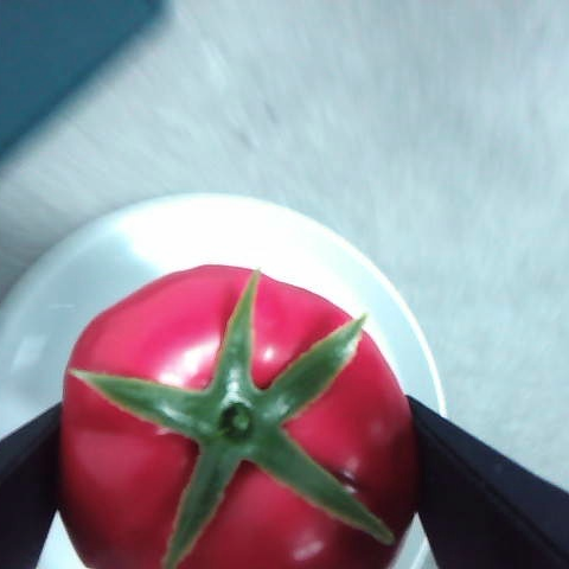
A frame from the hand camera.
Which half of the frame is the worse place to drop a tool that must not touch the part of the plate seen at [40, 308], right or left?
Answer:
left
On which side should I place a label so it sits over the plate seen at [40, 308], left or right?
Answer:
left
